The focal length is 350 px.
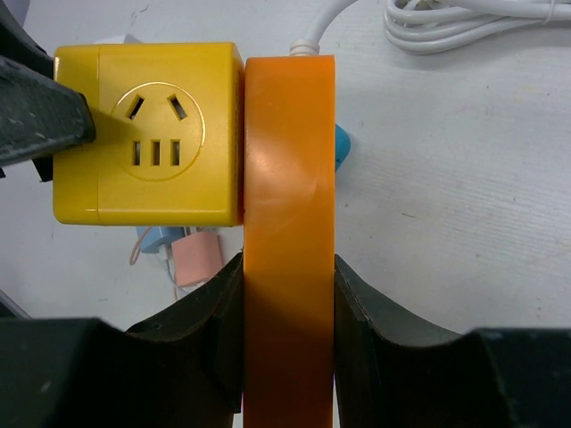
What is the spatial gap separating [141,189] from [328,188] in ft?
0.191

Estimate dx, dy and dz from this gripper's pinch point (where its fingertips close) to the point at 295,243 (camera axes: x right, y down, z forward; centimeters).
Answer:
(0.2, -1.0, -3.5)

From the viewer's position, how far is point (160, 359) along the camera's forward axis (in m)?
0.050

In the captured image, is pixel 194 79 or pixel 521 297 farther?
pixel 521 297

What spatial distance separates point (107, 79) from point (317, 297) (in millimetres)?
94

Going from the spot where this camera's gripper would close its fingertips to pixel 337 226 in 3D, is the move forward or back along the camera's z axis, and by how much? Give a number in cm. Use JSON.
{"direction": "forward", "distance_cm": 12.7}

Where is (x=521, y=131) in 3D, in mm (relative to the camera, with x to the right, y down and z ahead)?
(148, -57, 224)

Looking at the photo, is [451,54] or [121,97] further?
[451,54]

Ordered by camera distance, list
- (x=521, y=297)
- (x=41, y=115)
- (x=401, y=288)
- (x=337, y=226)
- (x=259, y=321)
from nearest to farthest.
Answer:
1. (x=41, y=115)
2. (x=259, y=321)
3. (x=521, y=297)
4. (x=401, y=288)
5. (x=337, y=226)

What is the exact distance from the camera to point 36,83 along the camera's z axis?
8.7 centimetres

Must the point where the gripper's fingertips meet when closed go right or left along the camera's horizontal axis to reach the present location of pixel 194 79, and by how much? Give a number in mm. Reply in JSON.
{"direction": "left", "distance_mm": 28}

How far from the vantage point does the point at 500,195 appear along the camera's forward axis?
22.5cm

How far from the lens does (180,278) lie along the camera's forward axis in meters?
0.315

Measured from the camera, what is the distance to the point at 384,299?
95 mm

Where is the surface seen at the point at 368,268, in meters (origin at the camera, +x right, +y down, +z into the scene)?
(0.056, 0.037, 0.260)

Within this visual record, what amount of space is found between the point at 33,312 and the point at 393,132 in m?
0.512

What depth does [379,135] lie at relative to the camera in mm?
268

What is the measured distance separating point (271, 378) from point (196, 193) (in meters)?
0.066

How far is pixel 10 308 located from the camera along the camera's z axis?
0.490 metres

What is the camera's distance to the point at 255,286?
116mm

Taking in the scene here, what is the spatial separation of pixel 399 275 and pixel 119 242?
312 millimetres

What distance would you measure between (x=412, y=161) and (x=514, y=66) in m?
0.088

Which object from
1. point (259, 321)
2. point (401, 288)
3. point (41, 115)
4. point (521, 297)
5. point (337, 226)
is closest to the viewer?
point (41, 115)

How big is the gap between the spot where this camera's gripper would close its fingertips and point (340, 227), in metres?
0.132

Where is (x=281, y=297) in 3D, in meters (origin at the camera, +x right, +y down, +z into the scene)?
(-0.004, 0.026, 0.116)

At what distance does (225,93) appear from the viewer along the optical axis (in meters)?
0.106

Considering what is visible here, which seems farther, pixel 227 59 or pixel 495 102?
pixel 495 102
